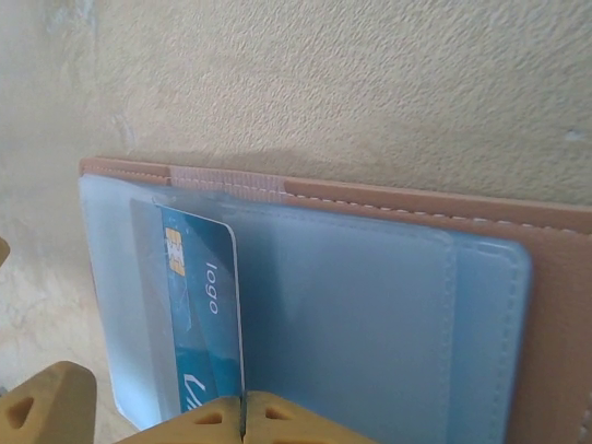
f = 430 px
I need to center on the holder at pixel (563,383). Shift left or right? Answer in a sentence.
Relative to the gripper, the holder at pixel (563,383) is on the right.

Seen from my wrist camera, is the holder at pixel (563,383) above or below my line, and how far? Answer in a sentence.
Relative to where the jaws point in the wrist view, the holder at pixel (563,383) is 2.7 centimeters up.

